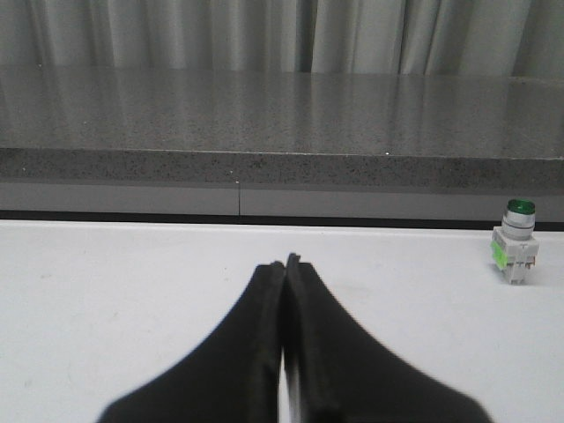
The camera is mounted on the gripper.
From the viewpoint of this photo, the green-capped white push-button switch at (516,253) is forty-two centimetres away.
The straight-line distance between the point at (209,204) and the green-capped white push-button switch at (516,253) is thirty-three centimetres.
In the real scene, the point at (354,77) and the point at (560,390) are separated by eighty-one centimetres, point to point.
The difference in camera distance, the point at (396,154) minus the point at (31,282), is nine centimetres.
